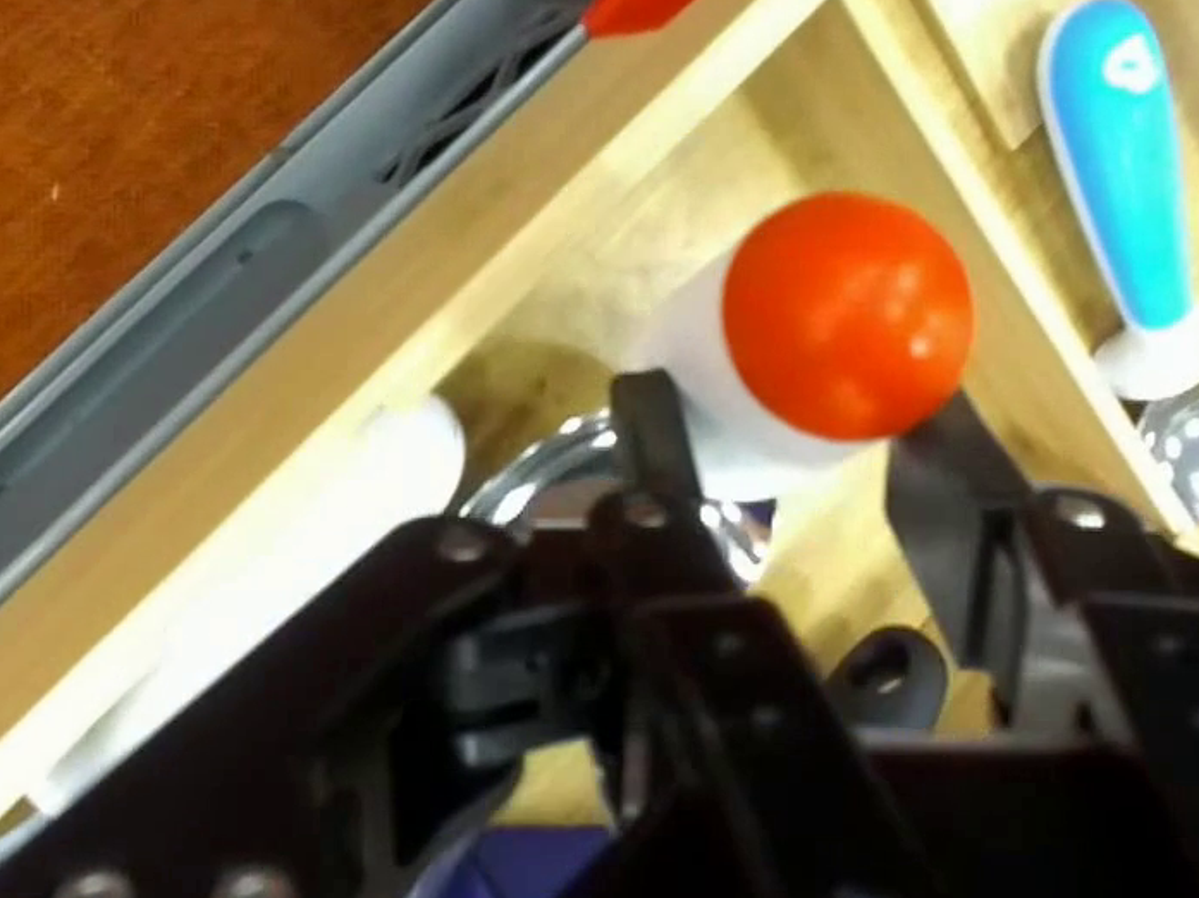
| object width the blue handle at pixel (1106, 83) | 2.2 cm |
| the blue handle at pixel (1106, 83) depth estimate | 24.1 cm |
